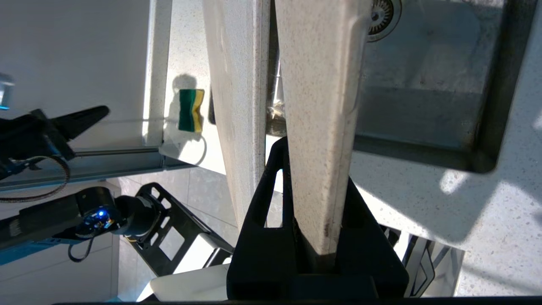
Along the camera's viewing axis, the surface at [526, 52] is 12.1 inches out.
Comparing how far the sink drain at [383, 17] and the surface at [491, 34] are from the camera, the farther is the sink drain at [383, 17].
The surface at [453, 94] is at a depth of 20.3 inches.
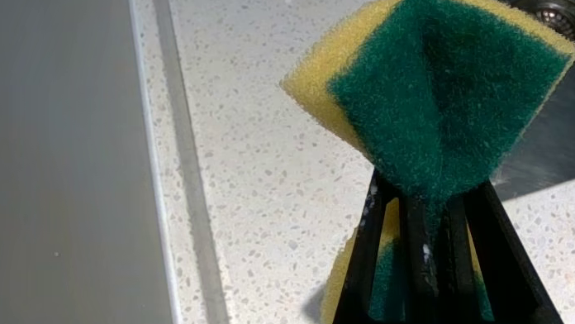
Along the camera's viewing axis, the speckled countertop at [263, 121] is 14.5 inches out.
Comparing how far the surface at [206, 85] and the surface at [231, 252] are from the camera, the farther is the surface at [206, 85].
The surface at [150, 36] is at a depth of 14.1 inches.
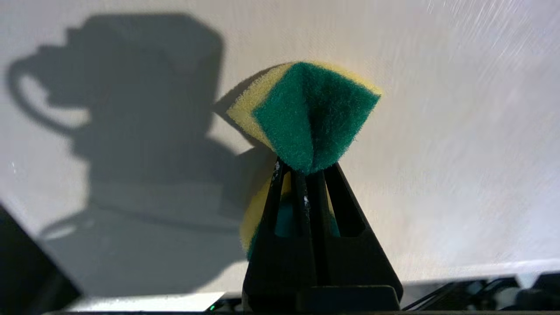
Along the camera's viewing axis, the surface at [363, 253] is 3.2 inches out.
The surface at [308, 243] is at a depth of 3.2 inches.
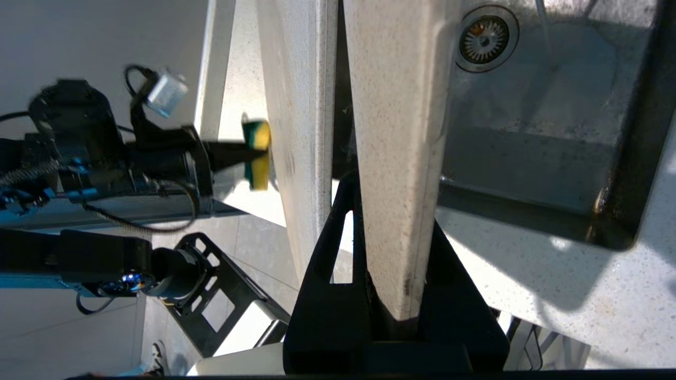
Along the camera's viewing axis, the sink at [527, 136] is 21.9 inches out.
The surface at [637, 215] is at a depth of 13.4 inches.
